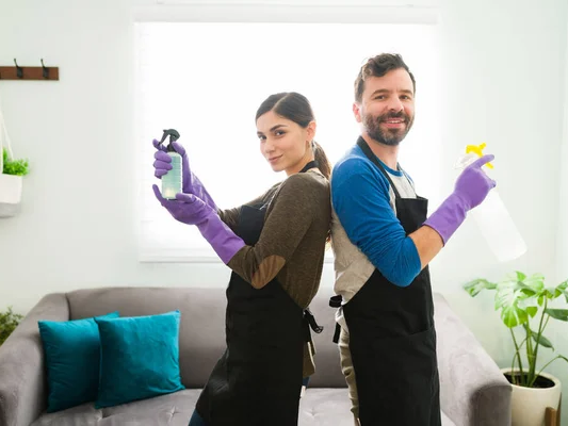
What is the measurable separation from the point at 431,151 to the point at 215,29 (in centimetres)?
119

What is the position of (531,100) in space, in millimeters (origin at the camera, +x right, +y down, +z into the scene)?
(1191, -542, 2804)

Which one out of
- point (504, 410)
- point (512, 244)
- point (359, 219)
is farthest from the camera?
point (512, 244)

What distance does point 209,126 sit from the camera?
279 cm

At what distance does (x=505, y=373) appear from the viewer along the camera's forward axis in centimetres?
259

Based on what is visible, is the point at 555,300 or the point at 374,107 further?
the point at 555,300

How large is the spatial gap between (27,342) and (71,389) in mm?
252

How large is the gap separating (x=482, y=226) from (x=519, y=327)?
544 mm

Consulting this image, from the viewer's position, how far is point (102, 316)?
2489mm

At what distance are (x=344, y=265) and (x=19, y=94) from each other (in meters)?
2.18

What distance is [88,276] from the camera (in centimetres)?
287

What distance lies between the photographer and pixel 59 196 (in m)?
2.83

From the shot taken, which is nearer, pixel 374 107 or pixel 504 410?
pixel 374 107

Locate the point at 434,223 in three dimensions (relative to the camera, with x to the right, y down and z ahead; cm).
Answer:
(32, 2, 123)

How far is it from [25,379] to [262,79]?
165 cm

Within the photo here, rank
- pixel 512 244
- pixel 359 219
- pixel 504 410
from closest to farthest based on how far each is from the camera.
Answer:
pixel 359 219
pixel 504 410
pixel 512 244

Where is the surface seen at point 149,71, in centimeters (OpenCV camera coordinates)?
(-64, -68, 279)

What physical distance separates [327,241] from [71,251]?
1.84m

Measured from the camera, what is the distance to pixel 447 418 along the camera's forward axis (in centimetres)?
216

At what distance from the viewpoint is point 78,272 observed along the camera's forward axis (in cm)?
287

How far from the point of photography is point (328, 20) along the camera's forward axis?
2743 mm

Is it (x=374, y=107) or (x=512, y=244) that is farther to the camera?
(x=512, y=244)

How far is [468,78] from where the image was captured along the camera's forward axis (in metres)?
2.81
